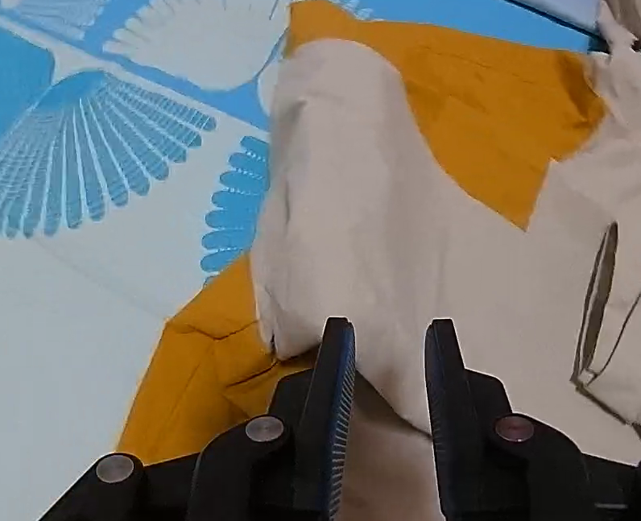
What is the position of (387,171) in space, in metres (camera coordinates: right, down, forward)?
(0.031, -0.042, 0.228)

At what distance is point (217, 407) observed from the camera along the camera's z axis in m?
0.259

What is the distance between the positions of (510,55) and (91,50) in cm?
34.1

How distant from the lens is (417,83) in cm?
33.2

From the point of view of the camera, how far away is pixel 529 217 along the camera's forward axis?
0.300 metres

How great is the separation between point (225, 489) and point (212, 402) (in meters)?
0.199

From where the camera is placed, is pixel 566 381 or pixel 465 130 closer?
pixel 566 381

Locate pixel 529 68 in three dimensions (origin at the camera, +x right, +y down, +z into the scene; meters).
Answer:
(0.170, -0.158, 0.360)

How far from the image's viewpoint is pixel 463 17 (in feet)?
1.249

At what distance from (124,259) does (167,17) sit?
0.202 metres

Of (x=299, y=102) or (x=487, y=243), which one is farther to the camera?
(x=487, y=243)

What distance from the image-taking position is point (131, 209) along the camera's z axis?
0.295m

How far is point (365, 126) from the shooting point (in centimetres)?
23.4

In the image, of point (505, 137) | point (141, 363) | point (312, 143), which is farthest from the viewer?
point (505, 137)

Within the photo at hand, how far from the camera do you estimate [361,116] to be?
23.7 cm

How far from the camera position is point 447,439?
0.267ft

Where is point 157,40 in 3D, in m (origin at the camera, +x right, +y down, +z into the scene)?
(-0.131, -0.164, 0.342)

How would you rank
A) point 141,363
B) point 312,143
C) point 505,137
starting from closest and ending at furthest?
1. point 312,143
2. point 141,363
3. point 505,137

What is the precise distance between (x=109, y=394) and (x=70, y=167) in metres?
0.149

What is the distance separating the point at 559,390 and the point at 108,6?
44.5cm

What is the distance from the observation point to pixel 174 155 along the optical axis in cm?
31.0

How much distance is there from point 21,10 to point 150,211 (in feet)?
0.832
